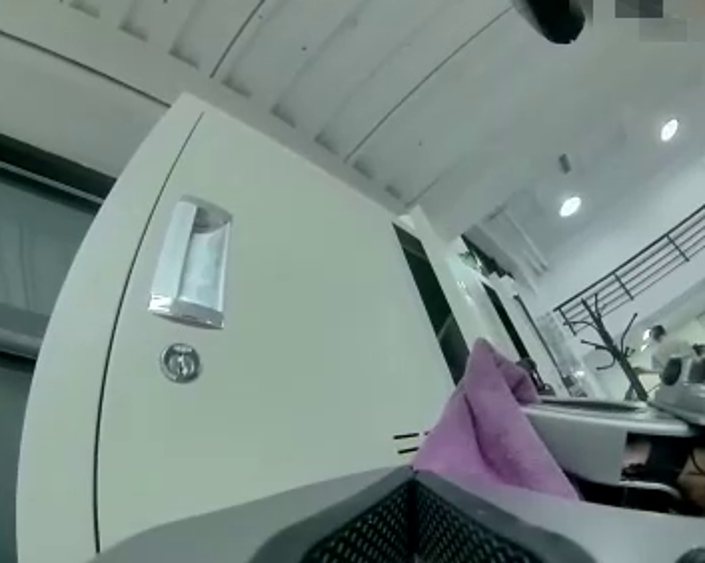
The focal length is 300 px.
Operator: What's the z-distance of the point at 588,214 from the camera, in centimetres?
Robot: 486.7 cm
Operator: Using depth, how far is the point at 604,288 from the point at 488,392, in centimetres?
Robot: 672.1 cm
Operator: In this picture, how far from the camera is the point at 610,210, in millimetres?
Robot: 4666 mm
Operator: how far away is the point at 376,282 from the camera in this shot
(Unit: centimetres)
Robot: 32.0 cm
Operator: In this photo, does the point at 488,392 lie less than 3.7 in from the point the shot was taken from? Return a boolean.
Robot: False
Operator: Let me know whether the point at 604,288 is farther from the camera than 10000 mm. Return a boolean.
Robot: False
